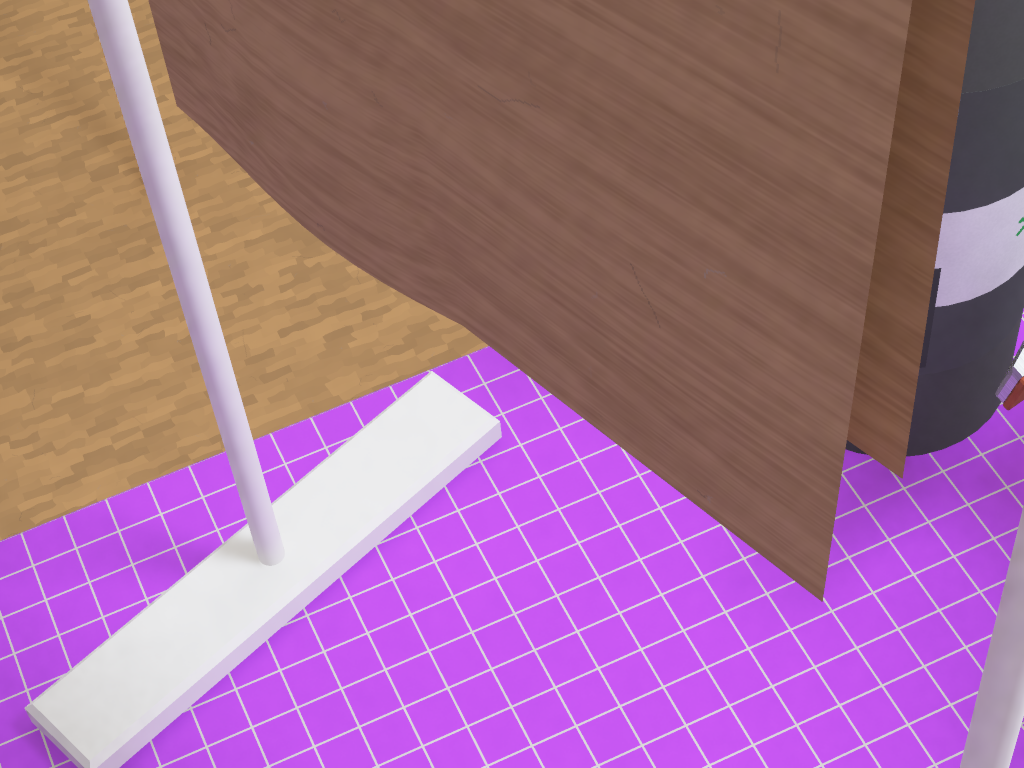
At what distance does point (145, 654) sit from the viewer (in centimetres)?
55.3

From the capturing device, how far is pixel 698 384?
0.30 metres

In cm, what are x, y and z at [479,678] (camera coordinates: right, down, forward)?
(-0.9, 8.3, 55.5)

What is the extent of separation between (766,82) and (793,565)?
96mm

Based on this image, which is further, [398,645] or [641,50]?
[398,645]

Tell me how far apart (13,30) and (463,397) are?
1654 mm

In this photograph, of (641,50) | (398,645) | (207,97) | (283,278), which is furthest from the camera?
(283,278)

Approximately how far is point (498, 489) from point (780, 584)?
90 millimetres

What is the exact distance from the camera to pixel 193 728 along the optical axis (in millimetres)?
551

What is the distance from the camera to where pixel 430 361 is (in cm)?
179.7

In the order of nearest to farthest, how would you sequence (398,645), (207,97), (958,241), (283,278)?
(207,97) → (958,241) → (398,645) → (283,278)

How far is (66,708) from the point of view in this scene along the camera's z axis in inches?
21.41

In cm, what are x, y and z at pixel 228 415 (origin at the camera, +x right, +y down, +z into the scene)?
(-7.4, 0.8, 51.2)

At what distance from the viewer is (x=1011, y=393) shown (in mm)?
471

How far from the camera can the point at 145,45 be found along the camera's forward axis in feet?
6.87

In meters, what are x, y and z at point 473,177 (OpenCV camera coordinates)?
(-0.006, -0.034, 0.318)

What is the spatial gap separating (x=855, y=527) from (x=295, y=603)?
0.544 ft

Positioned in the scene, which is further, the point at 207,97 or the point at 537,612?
the point at 537,612

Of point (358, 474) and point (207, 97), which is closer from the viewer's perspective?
point (207, 97)

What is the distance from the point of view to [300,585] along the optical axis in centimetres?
56.5

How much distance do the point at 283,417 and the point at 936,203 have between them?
1.53m

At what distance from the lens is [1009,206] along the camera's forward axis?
1.686 feet

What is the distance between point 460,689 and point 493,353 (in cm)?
12.2
